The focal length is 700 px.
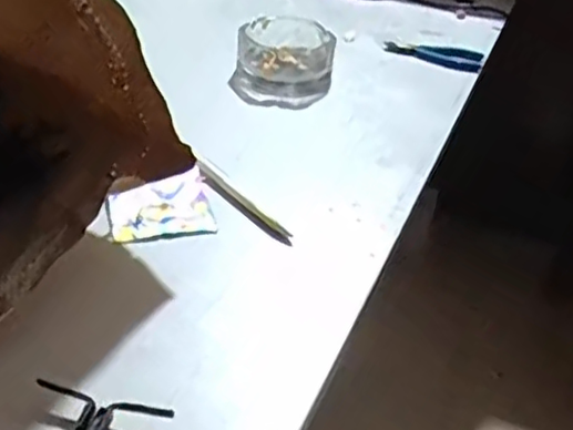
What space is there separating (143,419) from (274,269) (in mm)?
173

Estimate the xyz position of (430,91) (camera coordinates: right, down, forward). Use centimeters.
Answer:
(17.7, -15.1, 86.0)

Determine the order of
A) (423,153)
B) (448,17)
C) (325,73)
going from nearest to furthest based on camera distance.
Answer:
(423,153) → (325,73) → (448,17)

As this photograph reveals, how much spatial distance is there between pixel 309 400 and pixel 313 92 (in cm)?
45.0

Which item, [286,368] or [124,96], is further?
[124,96]

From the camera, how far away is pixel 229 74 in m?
0.82

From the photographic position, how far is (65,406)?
1.366ft

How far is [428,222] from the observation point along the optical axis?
1.51 m

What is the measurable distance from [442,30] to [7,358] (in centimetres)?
83.9

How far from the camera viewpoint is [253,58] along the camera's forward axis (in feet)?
2.67

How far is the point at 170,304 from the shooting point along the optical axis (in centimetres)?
49.9

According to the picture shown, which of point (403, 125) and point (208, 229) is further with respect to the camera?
point (403, 125)

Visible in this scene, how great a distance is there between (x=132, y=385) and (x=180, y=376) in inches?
1.19

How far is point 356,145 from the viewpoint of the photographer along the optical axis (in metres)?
0.76

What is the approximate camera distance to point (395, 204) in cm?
62.3

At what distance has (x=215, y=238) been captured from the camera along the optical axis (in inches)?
22.36

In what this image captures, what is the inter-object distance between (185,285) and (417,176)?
0.923ft

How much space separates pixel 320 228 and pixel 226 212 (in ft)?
0.27

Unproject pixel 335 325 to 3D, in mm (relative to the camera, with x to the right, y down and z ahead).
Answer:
(34, 76, 483)

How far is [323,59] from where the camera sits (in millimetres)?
817

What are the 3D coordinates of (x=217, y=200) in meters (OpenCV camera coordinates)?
(-0.060, -0.013, 0.610)

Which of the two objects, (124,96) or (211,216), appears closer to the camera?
(124,96)

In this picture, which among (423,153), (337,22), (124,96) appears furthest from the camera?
(337,22)
